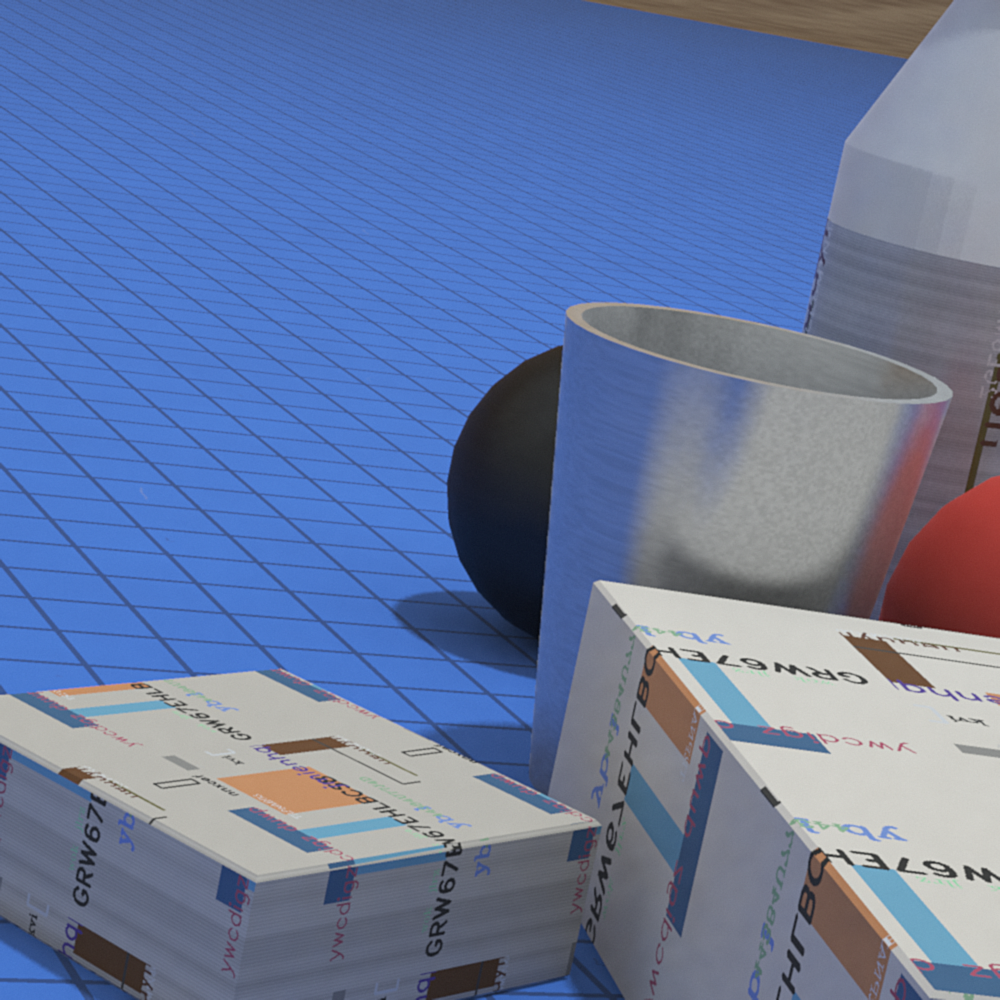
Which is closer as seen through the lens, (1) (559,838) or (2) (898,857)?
(2) (898,857)

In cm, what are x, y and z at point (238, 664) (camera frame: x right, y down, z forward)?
(-5.5, 3.5, 64.7)

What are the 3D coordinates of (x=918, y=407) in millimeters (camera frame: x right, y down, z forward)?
(78, -17, 571)

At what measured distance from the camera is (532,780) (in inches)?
23.89

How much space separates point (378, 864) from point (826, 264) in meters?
0.279

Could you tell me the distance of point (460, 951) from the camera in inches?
19.06

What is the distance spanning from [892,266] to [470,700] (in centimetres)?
13.7

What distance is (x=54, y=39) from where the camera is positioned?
187.3 centimetres

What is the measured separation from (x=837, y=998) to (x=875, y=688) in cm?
11.7

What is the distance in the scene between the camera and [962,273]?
0.680m

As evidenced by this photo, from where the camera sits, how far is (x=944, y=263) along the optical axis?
0.680 meters

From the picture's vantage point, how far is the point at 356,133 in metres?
1.698

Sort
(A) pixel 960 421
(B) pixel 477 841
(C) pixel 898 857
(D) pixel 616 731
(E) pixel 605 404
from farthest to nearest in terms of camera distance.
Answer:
(A) pixel 960 421, (E) pixel 605 404, (D) pixel 616 731, (B) pixel 477 841, (C) pixel 898 857

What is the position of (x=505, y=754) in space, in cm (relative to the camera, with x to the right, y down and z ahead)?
(0.1, 5.2, 62.3)

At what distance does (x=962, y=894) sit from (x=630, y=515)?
0.165 m

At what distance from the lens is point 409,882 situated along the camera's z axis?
0.470 metres

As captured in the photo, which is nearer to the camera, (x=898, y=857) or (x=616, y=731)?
(x=898, y=857)

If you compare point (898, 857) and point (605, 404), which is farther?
point (605, 404)

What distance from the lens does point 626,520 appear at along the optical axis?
1.881 feet

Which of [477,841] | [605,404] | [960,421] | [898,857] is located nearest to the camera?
[898,857]

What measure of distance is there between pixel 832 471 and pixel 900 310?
0.422 feet

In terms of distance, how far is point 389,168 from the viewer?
156.9 cm

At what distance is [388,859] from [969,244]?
0.270 meters
